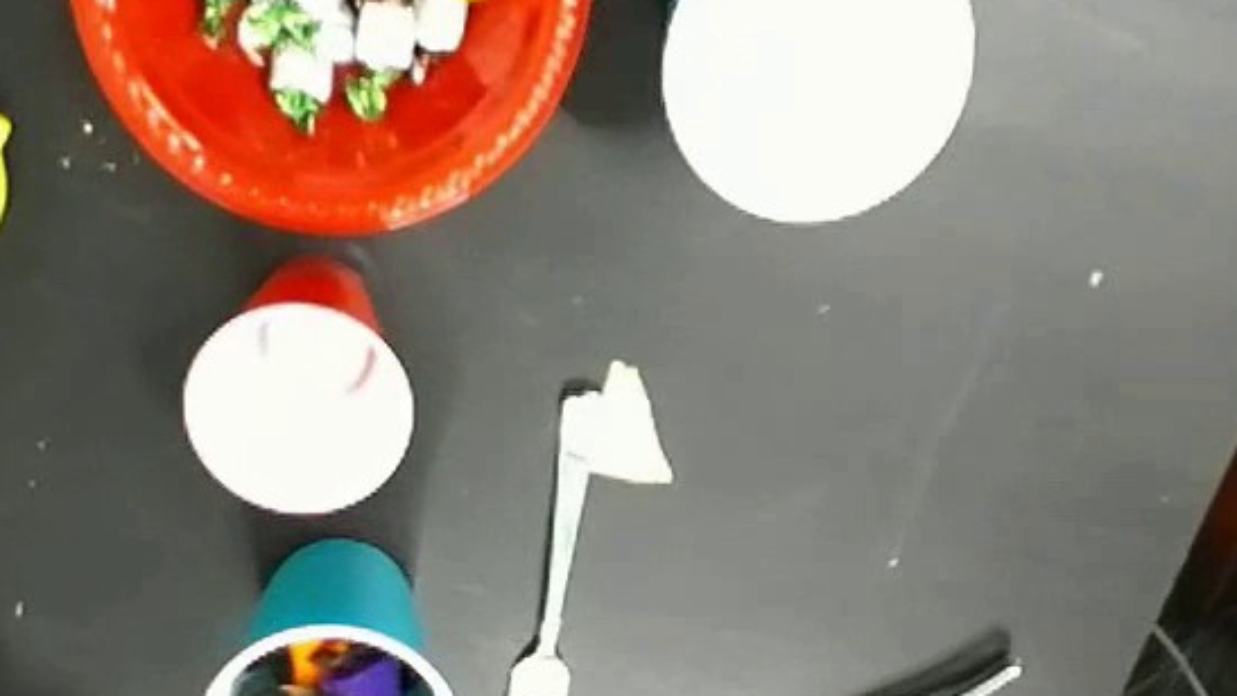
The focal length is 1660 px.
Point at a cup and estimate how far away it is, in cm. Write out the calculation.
Location: (301, 407)
Edges: (192, 444), (390, 350)
Size in pixels = √((390 − 192)² + (444 − 350)²) = 219 px
True size ≈ 7.8 cm
Distance = focal length × true size ÷ size in pixels = 1660 × 7.8 ÷ 219 = 59.1 cm
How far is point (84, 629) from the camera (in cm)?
72.1
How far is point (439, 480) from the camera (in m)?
0.70
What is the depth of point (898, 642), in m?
0.75
